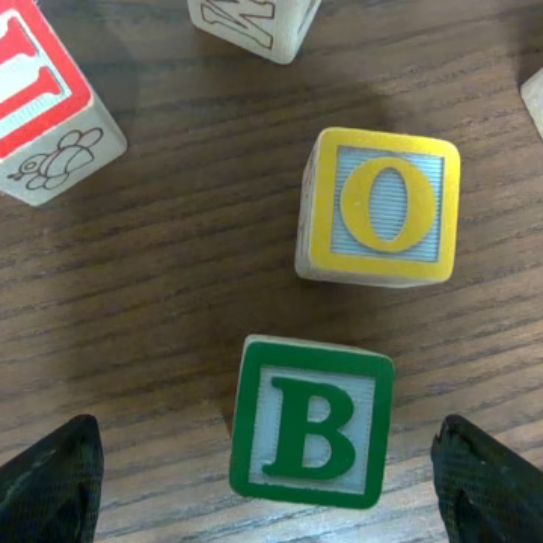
Input: Tell me if the green block at pixel x=312, y=412 would slide into a 5 centimetres opening without touching the sides.
Output: Yes
Input: What distance is the green block at pixel x=312, y=412 from the camera at? Round it. Say it as you would aloud.
Output: Ten centimetres
